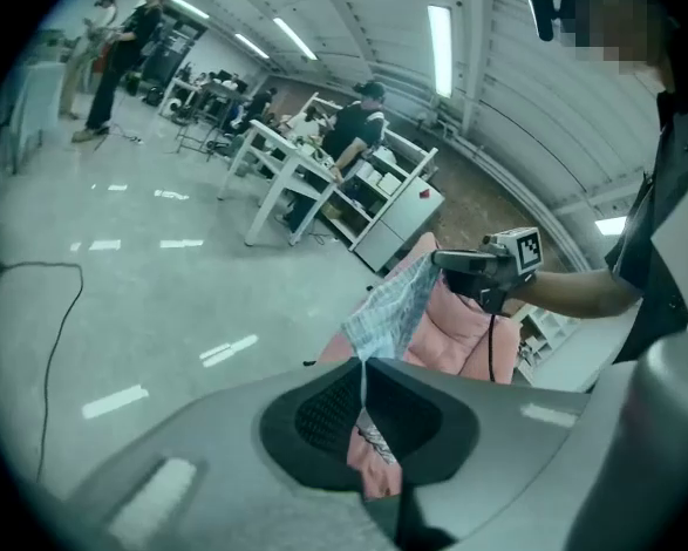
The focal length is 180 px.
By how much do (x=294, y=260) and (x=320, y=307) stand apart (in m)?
0.535

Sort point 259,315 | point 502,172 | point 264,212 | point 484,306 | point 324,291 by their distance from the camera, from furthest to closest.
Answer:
point 502,172
point 324,291
point 264,212
point 259,315
point 484,306

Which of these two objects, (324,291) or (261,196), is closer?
(324,291)

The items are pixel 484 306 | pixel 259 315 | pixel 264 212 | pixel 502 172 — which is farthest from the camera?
pixel 502 172

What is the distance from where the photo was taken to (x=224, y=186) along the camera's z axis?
4.681 ft

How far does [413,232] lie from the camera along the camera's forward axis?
94.29 inches

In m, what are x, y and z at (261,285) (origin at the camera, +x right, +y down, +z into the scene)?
(-0.546, 0.067, 1.134)

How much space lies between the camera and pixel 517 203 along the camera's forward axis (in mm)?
2036

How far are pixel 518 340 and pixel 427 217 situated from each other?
2096 millimetres

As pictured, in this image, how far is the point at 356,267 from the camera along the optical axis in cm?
246.7

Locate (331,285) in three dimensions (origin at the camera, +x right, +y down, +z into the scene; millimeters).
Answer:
(-123, 95, 1686)

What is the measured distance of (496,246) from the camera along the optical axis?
0.789ft

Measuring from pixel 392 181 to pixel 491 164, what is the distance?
162.6 cm

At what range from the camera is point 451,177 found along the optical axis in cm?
250.0

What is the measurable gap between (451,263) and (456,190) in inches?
125.29

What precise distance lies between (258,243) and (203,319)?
2.818 feet

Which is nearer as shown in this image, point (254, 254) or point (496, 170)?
point (254, 254)

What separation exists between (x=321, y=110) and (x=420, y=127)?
84.79 inches

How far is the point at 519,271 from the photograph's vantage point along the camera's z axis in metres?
0.204

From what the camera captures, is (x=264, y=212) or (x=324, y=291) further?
(x=324, y=291)

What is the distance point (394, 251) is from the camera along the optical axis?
101.06 inches

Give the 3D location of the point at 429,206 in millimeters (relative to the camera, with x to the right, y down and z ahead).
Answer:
(1199, -974, 2231)

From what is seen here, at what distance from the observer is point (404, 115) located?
257.8cm
